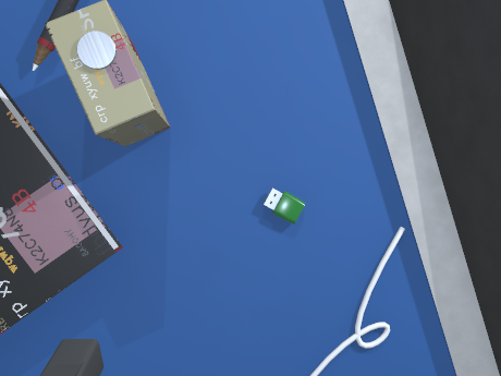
**How distant is the box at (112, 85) from the gripper fingertips? Roughly is fine. Use a full sentence.**
Measured at the fingertips, my distance to the box is 20 cm.

**The coin: left or right of the hand? Use a full sentence.**
Compared with the jaws, the coin is off to the left.

**How far does the marker sit to either side of the jaws? Roughly is fine. Use a full sentence.**
To line the gripper up with the marker, it needs to move 16 cm to the left.

**How much up-down offset separates the marker from the TCP's approach line in the tool frame? Roughly is fine. Use a full sentence.**
For the arm to point straight at the marker, its up/down shift in the gripper's own frame is 7 cm up.

**I need the approach-axis distance from the fingertips to the coin. Roughly is fine. Use a full sentence.**
Only counting the approach direction, the coin is forward of the fingertip plane by 17 cm.

**To point my fingers straight at the coin, up or down in my image? Use a full sentence.**
For pointing at the coin, the required shift in the wrist image is up.

**can u tell if pixel (150, 246) is left or right of gripper
Use a full sentence.**
With the gripper as reference, pixel (150, 246) sits to the left.

